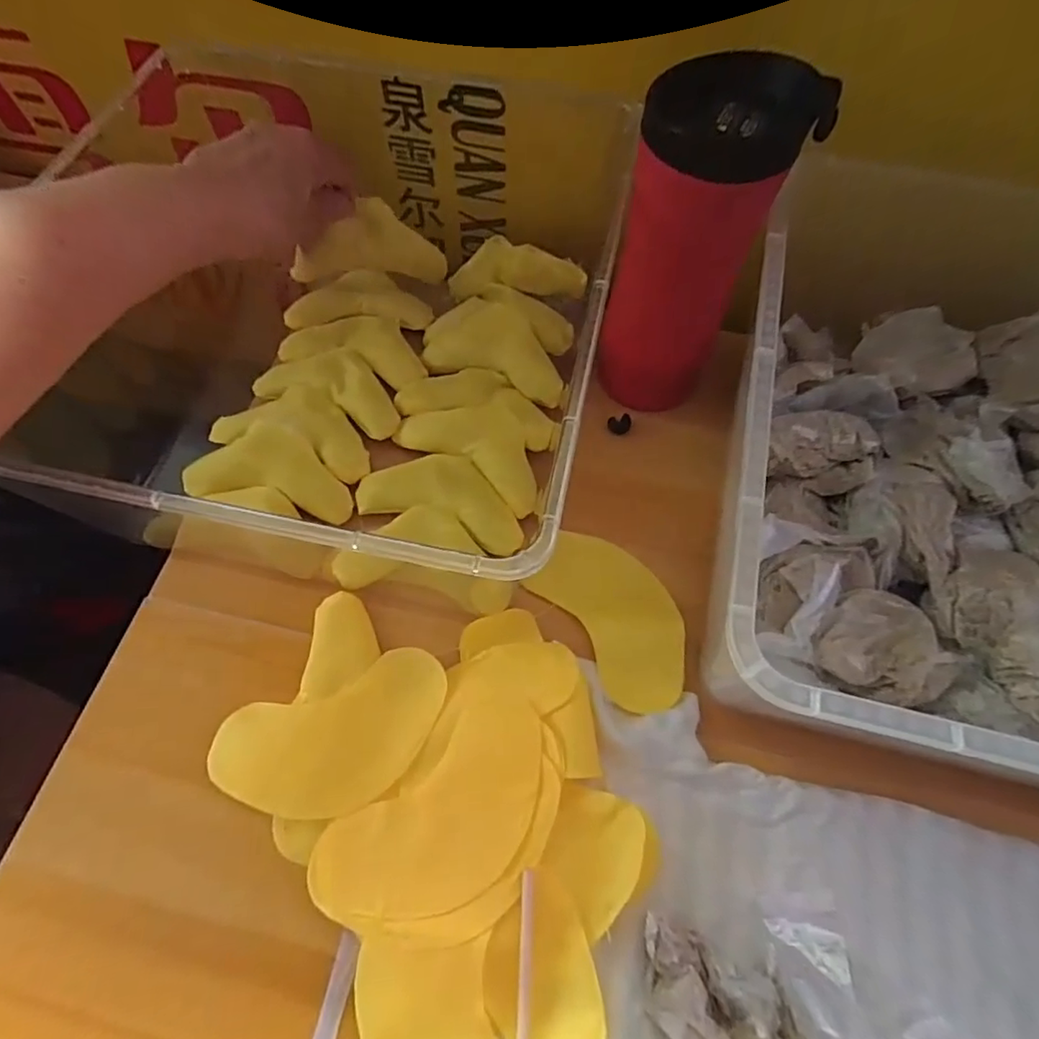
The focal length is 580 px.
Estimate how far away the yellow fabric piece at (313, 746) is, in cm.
30.6
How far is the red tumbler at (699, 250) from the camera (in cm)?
33.1
